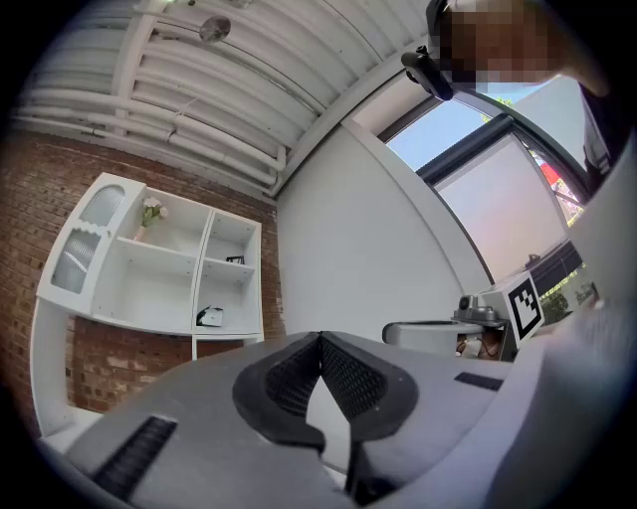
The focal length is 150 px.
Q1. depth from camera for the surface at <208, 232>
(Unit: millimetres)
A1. It's about 683 mm away.

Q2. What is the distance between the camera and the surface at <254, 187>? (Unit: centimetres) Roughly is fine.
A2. Depth: 150 cm.

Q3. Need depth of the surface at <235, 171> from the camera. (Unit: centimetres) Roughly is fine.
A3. Roughly 120 cm.

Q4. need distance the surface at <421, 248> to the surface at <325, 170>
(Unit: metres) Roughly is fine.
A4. Around 1.00 m.

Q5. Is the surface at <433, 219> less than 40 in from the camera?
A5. Yes

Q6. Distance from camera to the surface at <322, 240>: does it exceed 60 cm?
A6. Yes

